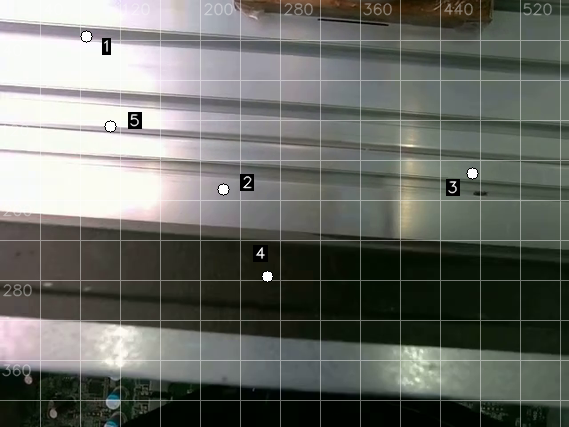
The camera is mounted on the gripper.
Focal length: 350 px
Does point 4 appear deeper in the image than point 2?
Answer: no
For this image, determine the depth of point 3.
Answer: 22.9 cm
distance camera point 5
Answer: 22.0 cm
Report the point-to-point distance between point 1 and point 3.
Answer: 26.1 cm
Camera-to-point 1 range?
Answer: 21.8 cm
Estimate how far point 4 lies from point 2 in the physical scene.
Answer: 20.0 cm
